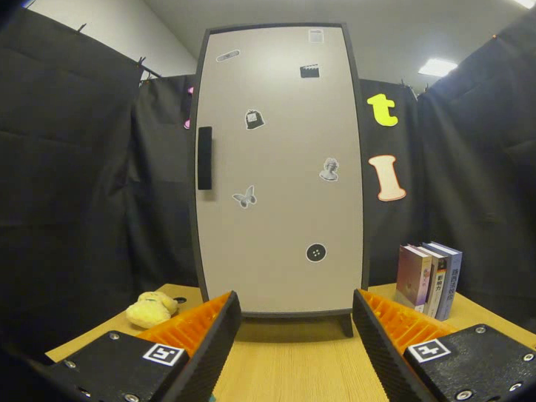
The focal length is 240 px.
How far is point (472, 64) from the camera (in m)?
0.76
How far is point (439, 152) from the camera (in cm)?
112.7
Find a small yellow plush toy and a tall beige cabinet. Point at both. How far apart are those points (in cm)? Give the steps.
Small yellow plush toy: at (152, 309), depth ≈ 45.6 cm
Tall beige cabinet: at (278, 168), depth ≈ 47.1 cm
Difference in the image plane ≈ 50.7 cm
Depth difference = 47.1 − 45.6 = 1.5 cm
Distance = √(difference in the image plane² + depth difference²) = √(50.7² + 1.5²) = 50.7 cm
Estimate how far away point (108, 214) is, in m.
0.99
